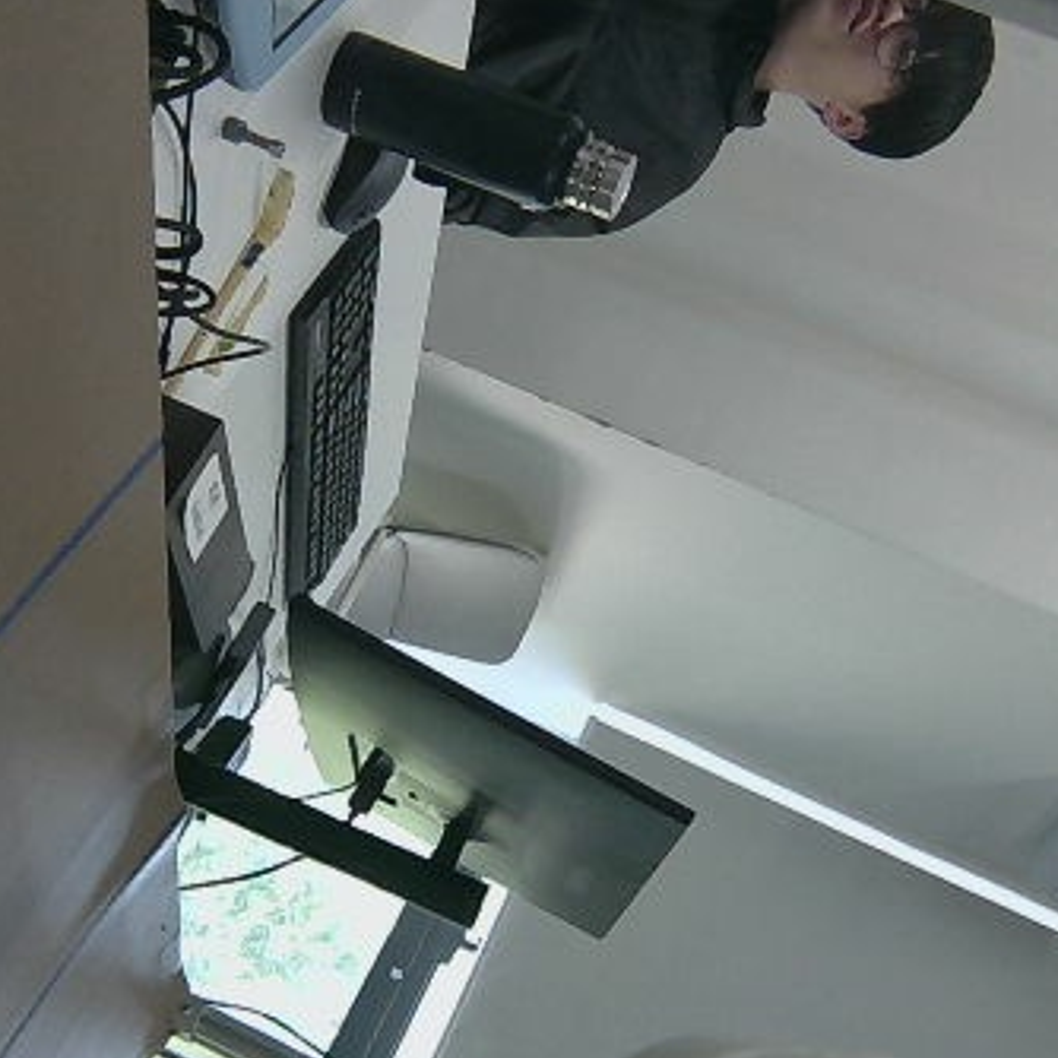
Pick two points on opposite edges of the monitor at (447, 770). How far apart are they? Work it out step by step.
Physical span: about 31.4 cm
Endpoints: (292, 686), (645, 879)
Apparent span = sqrt((645 - 292)^2 + (879 - 686)^2) = 402 px
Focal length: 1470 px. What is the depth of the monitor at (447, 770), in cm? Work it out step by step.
Depth = focal length * physical span / apparent span = 1470 * 31.4 / 402 = 114.8 cm
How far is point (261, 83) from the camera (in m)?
0.884
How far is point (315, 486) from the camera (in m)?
1.397
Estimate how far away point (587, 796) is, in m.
1.025
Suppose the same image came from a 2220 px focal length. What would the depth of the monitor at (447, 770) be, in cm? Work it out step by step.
Depth = focal length * physical span / apparent span = 2220 * 31.4 / 402 = 173.4 cm
